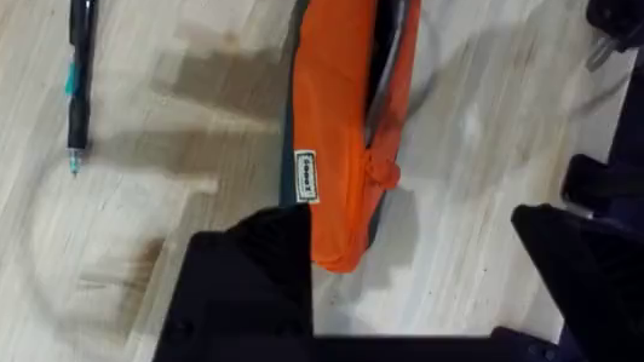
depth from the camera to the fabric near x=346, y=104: 0.259 m
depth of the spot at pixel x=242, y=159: 0.338 m
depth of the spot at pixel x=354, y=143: 0.259 m
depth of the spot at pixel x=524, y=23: 0.407 m
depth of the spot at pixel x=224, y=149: 0.334 m
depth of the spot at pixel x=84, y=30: 0.303 m
